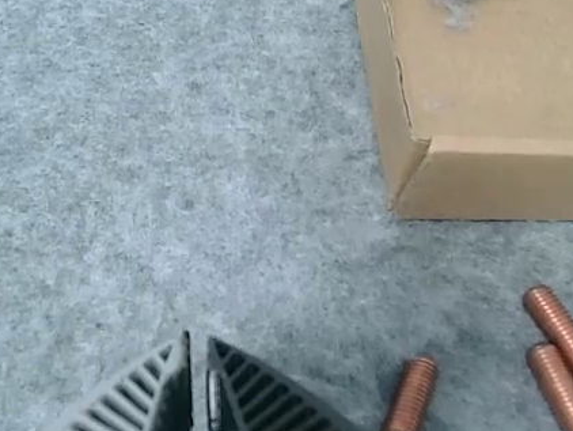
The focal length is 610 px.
Operator: Distance of the point at x=152, y=416 from the lens?
A: 38.2 centimetres
B: 4.7 centimetres
C: 9.5 centimetres
D: 19.0 centimetres
Robot: C: 9.5 centimetres
Operator: Give me the depth of the point at x=33, y=229.
A: 31.6 centimetres
B: 18.8 centimetres
Robot: B: 18.8 centimetres
Operator: How far apart are the point at x=207, y=38 and the point at x=189, y=42 in real space, point to point in cm?
Robot: 0.7 centimetres
Operator: Estimate the camera's range to the point at x=318, y=184.
A: 30.8 centimetres
B: 46.7 centimetres
C: 13.3 centimetres
D: 20.3 centimetres
Robot: D: 20.3 centimetres
Operator: How long would a straight line from the point at x=164, y=222 to the point at x=318, y=184 be?
A: 5.1 centimetres
B: 2.6 centimetres
Robot: A: 5.1 centimetres
